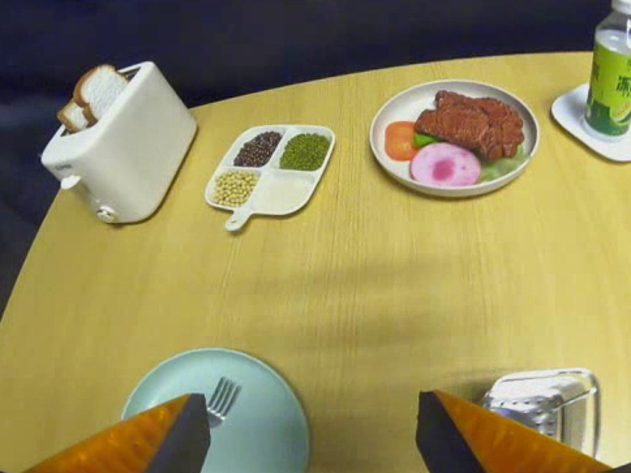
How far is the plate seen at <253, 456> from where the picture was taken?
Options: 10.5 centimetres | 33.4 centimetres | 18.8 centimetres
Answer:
33.4 centimetres
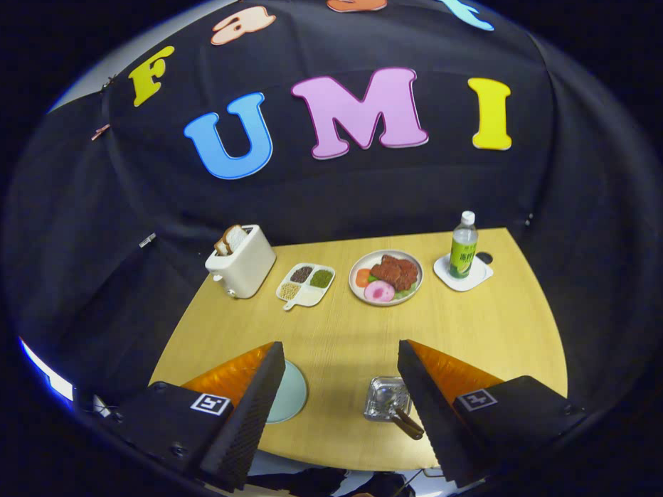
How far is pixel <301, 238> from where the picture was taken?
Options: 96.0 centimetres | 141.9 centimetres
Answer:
96.0 centimetres
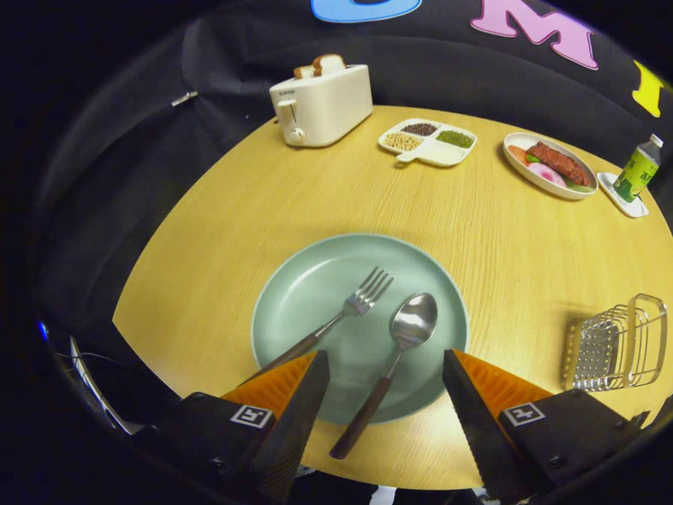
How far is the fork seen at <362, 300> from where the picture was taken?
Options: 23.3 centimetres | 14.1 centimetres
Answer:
23.3 centimetres
